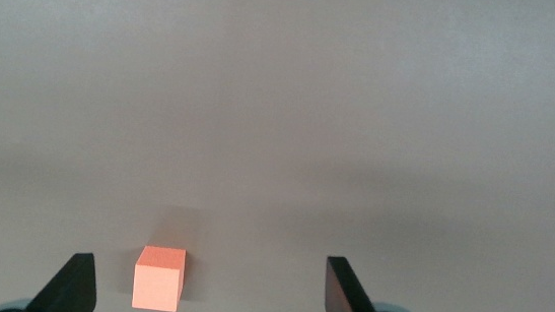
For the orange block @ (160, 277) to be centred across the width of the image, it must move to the right.
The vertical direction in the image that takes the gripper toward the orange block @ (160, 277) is down.
